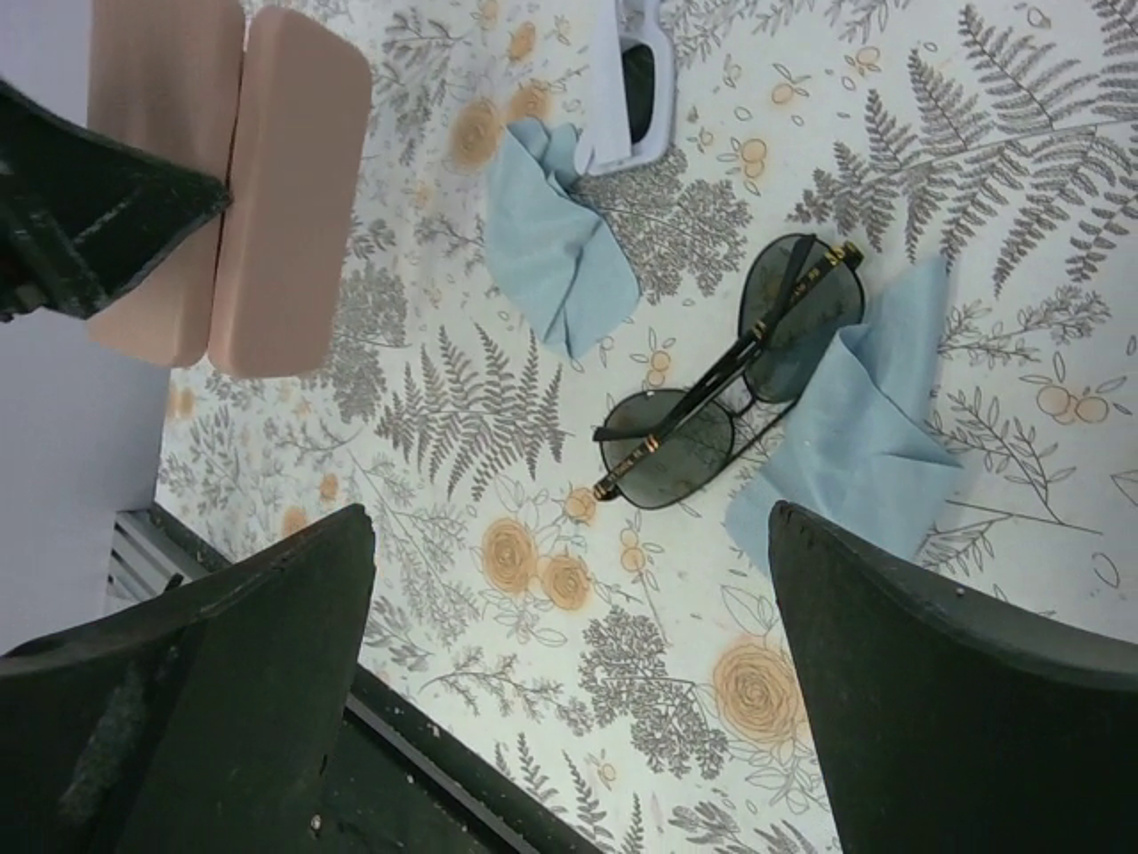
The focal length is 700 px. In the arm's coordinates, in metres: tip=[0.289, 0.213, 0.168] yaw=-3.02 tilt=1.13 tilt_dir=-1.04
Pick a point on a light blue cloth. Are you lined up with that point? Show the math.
Light blue cloth: at (854, 427)
Where the gripper would land if lowered straight down: (828, 517)
Offset right in the picture ≈ 0.014 m
Offset up in the picture ≈ 0.033 m
Picture right, in the arm's axes = (cos(yaw), sin(yaw)) = (cos(-3.02), sin(-3.02)) = (-0.993, -0.121)
Picture up, in the arm's axes = (-sin(yaw), cos(yaw)) = (0.121, -0.993)
Move = offset right * picture right + offset up * picture up = 0.014 * (-0.993, -0.121) + 0.033 * (0.121, -0.993) = (-0.010, -0.034) m
New position = tip + move = (0.289, 0.213) + (-0.010, -0.034) = (0.279, 0.179) m
Distance to move = sqrt((-0.010)^2 + (-0.034)^2) = 0.035 m
Lined up (within 0.02 m)? 0.035 >= 0.02, so no
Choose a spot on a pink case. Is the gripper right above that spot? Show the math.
Pink case: at (239, 178)
Where the gripper would land if lowered straight down: (828, 517)
Offset right in the picture ≈ -0.194 m
Offset up in the picture ≈ 0.145 m
Picture right, in the arm's axes = (cos(yaw), sin(yaw)) = (cos(-3.02), sin(-3.02)) = (-0.993, -0.121)
Picture up, in the arm's axes = (-sin(yaw), cos(yaw)) = (0.121, -0.993)
Move = offset right * picture right + offset up * picture up = -0.194 * (-0.993, -0.121) + 0.145 * (0.121, -0.993) = (0.210, -0.121) m
New position = tip + move = (0.289, 0.213) + (0.210, -0.121) = (0.499, 0.092) m
Distance to move = sqrt(0.210^2 + (-0.121)^2) = 0.242 m
Lined up (within 0.02 m)? 0.242 >= 0.02, so no
